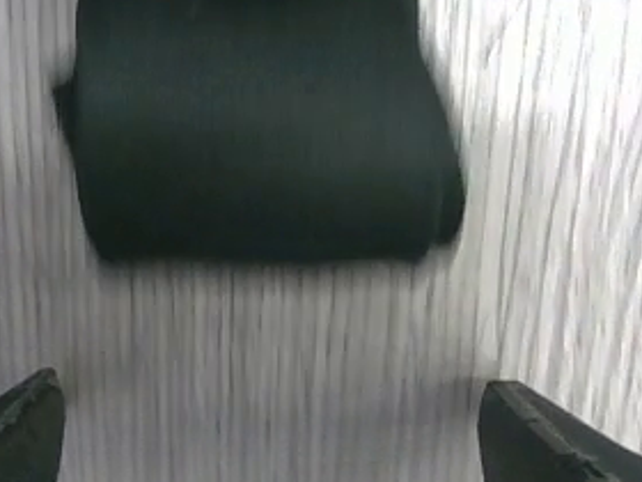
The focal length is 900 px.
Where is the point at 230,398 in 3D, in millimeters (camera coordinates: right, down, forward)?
(-15, 27, 153)

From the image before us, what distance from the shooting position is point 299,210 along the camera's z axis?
0.408 ft

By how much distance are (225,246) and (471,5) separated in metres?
0.052

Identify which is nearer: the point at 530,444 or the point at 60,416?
the point at 530,444

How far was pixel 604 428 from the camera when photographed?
15.8 centimetres

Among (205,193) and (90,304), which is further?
(90,304)

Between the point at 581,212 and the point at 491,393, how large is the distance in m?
0.033

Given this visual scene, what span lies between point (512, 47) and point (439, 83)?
0.041 ft

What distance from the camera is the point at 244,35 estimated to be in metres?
0.122

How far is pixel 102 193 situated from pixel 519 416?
0.066 m

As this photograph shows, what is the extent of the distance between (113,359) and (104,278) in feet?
0.046

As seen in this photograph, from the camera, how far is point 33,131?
140mm

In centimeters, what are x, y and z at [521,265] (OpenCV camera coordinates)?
(3.3, 0.4, 15.0)

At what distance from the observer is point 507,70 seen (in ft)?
0.464

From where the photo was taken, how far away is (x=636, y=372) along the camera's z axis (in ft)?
0.510

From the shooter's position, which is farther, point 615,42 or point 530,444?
point 615,42

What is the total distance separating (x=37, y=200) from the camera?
0.469 feet

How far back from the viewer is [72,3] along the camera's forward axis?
0.136 metres

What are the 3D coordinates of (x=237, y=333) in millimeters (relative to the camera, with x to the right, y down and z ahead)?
(-14, 16, 150)

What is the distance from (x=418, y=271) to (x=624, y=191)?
0.036 meters

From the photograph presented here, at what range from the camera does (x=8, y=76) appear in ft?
0.453
